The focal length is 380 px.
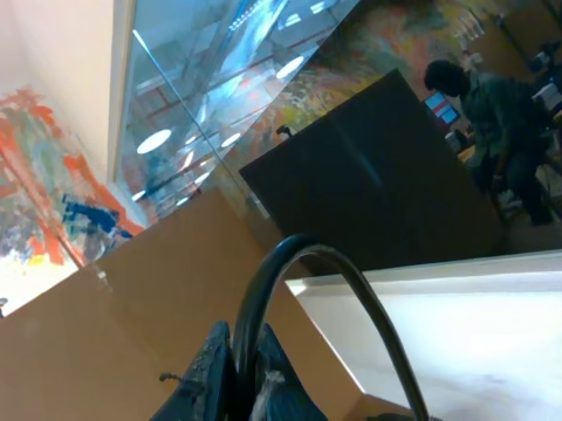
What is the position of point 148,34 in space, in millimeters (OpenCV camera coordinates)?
(-434, -576, 1196)

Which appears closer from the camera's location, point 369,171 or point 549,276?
point 549,276

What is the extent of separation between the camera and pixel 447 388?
83.7 centimetres

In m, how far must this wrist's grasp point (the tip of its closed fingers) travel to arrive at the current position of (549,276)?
0.58

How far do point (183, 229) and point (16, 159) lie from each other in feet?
5.52

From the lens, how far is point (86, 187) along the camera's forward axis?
7.379ft

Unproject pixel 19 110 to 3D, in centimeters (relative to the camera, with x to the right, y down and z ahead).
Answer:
(-159.2, -61.1, 215.1)

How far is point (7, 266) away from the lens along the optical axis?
76.57 inches

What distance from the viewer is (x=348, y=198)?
3.390 feet

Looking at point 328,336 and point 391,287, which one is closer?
point 391,287

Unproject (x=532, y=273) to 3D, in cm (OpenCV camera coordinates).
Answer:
(34.6, 8.7, 56.0)

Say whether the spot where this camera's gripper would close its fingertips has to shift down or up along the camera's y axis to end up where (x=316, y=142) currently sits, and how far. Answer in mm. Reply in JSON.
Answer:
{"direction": "up", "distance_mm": 229}

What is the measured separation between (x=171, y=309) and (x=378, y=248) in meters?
0.56

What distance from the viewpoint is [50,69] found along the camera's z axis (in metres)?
1.89

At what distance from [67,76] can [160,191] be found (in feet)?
2.90

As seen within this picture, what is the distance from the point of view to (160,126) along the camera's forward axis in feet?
5.97

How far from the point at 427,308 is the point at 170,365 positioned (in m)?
0.63

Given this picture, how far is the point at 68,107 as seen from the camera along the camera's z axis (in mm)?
2024

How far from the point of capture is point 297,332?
3.707ft

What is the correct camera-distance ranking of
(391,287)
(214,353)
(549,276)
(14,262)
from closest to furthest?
(214,353), (549,276), (391,287), (14,262)

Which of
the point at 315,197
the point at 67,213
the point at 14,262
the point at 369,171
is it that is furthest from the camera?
the point at 67,213

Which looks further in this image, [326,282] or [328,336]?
[328,336]

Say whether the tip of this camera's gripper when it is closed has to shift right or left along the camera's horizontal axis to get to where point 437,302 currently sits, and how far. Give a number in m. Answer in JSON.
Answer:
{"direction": "right", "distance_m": 0.288}

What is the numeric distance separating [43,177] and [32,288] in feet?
2.15

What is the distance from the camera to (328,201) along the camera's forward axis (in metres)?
1.08

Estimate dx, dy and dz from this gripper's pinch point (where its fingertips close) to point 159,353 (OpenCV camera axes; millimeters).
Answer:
(-300, 332, 850)

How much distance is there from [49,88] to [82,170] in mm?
515
